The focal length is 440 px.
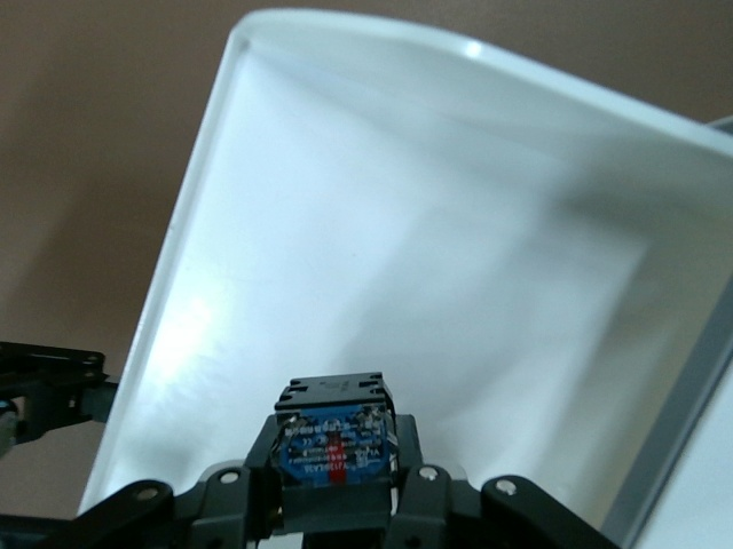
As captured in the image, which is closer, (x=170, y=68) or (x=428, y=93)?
(x=428, y=93)

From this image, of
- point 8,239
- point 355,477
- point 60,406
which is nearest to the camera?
point 355,477

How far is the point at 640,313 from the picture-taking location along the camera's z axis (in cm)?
18.2

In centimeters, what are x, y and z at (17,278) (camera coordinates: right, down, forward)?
(-32.5, 0.2, 40.6)

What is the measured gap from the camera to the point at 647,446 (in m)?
0.174

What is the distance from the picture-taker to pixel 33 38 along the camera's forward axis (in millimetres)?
378

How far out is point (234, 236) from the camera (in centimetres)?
18.3

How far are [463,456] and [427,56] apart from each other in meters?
0.166

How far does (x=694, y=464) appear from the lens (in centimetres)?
15.8

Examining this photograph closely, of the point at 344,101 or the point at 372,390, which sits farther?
the point at 344,101

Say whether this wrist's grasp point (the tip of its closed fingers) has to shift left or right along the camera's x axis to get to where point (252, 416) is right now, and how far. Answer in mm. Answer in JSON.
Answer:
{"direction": "left", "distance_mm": 42}

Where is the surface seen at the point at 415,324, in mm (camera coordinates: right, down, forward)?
(20, 21, 196)

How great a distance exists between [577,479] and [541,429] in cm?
2.5

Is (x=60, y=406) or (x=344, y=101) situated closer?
(x=344, y=101)

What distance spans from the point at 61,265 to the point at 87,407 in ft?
0.583

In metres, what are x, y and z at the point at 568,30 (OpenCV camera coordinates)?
(0.164, -0.203, 0.362)

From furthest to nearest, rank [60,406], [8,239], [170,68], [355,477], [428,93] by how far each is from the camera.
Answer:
1. [8,239]
2. [170,68]
3. [60,406]
4. [428,93]
5. [355,477]

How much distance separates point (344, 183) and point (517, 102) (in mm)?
76

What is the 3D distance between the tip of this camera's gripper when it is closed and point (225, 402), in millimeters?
64

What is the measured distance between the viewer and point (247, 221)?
0.599ft

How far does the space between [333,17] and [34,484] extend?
1.697 ft

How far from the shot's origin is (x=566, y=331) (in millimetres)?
192

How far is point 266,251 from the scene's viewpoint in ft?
0.612

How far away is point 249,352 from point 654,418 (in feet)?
0.555

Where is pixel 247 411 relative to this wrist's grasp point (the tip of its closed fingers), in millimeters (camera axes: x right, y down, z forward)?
(-44, 1, 36)

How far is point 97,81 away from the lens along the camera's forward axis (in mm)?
380

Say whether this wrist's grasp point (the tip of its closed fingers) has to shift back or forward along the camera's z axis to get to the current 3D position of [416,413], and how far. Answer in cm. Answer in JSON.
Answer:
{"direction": "forward", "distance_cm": 3.7}
